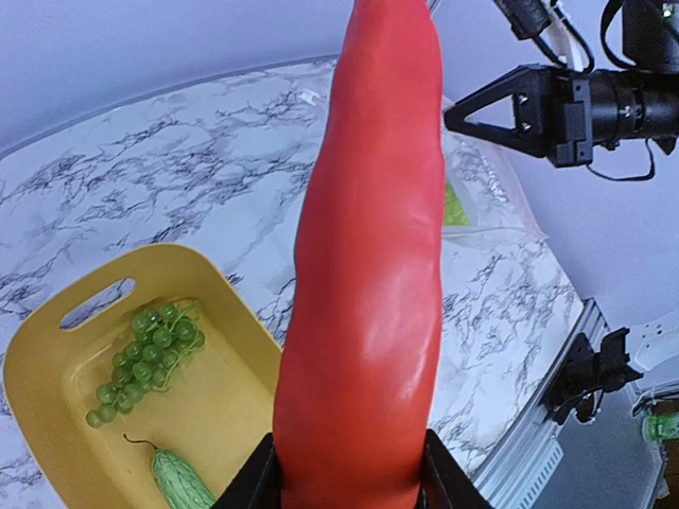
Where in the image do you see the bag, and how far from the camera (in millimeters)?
[483, 202], 625 millimeters

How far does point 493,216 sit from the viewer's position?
621 mm

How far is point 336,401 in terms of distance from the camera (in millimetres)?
66

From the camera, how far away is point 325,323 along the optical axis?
67mm

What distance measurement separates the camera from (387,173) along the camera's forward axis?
0.218ft

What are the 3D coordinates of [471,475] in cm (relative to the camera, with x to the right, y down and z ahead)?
(16.8, 28.6, 40.1)

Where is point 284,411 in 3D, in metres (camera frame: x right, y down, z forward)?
(-0.013, 0.033, 0.073)

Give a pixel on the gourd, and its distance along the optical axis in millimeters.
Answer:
[180,483], 253 millimeters

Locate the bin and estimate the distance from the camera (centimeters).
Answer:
[42, 366], 22.8 centimeters

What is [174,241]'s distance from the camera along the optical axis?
0.38 m

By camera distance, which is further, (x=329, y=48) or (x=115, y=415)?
(x=329, y=48)

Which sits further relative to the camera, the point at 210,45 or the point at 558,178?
the point at 558,178

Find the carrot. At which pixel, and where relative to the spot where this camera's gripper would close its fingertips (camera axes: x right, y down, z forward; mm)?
[366, 265], offset (3, -52, -28)

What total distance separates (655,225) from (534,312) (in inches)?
11.93

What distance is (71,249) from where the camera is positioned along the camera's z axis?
32.8cm

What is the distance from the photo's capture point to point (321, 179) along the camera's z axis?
69 millimetres

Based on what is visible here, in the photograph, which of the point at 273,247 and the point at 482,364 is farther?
the point at 482,364

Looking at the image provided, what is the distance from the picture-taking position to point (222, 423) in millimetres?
323

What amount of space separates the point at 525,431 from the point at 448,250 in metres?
0.31

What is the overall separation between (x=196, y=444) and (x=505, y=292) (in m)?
0.50

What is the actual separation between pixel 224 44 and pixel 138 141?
0.21m
